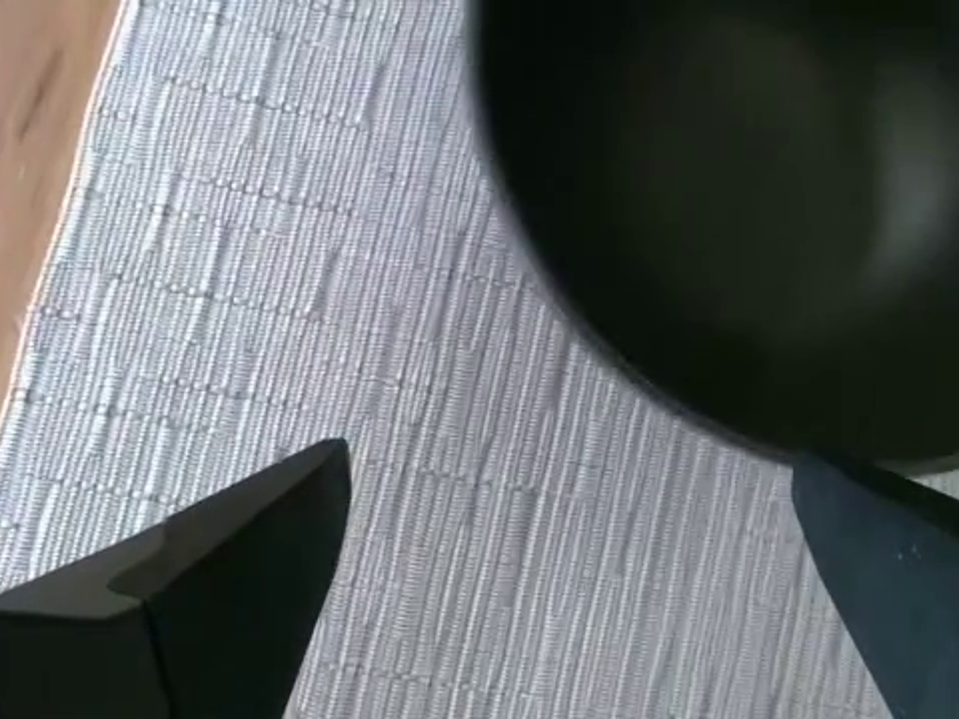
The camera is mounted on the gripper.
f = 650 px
With respect to the gripper tips, the lateral displacement of the dark bowl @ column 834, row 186 is 74 millimetres to the right.
To line the gripper up with the dark bowl in its own frame, it must move 41 millimetres up.
Along the tool axis, the dark bowl sits beyond the tool tip by 87 millimetres.
